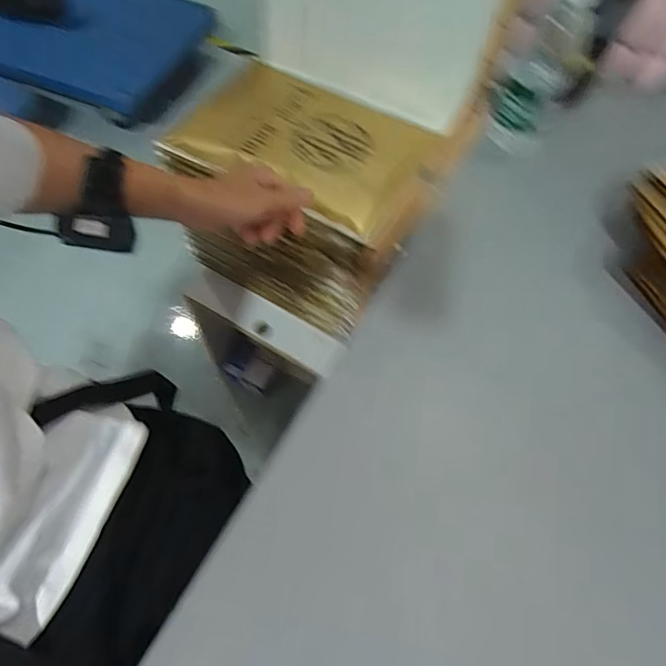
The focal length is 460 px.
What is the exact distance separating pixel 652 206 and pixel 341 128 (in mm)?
403

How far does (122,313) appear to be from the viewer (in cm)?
113.0

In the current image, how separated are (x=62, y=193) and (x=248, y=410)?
2.465 feet

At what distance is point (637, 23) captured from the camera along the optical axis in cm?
55.3

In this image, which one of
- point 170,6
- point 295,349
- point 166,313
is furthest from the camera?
point 170,6

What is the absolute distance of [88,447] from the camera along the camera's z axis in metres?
0.42

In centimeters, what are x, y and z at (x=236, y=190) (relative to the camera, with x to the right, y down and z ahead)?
(-10.0, -14.9, 47.2)

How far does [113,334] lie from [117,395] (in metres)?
0.70

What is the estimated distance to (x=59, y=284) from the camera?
43.26 inches

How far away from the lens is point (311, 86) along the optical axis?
2.300 feet

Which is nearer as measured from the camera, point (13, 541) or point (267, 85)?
point (13, 541)

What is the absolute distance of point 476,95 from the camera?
21.36 inches

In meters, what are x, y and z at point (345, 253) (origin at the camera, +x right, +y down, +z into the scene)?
(0.017, -0.106, 0.601)

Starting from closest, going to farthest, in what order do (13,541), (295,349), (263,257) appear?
(13,541) < (263,257) < (295,349)

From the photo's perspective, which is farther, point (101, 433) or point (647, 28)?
point (647, 28)

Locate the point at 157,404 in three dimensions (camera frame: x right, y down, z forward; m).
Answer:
(-0.230, 0.092, 0.604)

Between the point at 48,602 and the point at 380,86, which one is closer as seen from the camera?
the point at 48,602

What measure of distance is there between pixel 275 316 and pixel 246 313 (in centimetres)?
5.4

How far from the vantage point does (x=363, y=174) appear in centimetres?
60.5

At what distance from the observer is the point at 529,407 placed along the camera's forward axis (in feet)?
1.72

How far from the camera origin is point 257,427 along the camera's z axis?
109.7cm

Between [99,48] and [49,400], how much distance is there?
1445 millimetres

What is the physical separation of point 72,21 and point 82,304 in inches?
38.18
